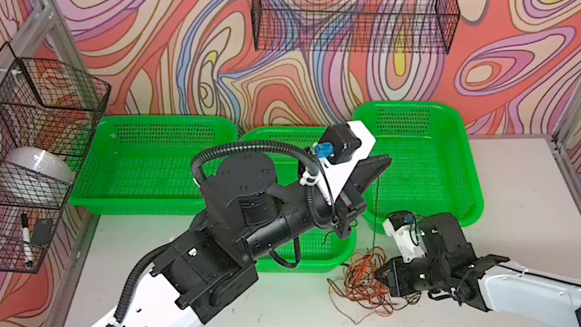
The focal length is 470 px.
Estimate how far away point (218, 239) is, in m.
0.509
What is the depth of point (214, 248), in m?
0.489
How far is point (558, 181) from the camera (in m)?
1.172
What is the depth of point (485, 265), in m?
0.692
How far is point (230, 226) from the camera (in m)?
0.449
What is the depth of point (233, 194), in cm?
43.3
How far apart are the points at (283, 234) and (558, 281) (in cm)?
33.9
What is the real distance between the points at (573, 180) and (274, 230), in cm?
101.6
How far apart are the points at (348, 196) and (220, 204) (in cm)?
15.0
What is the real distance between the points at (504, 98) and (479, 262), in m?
0.635
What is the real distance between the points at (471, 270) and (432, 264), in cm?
9.8
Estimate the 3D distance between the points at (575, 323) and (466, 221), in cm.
44.8
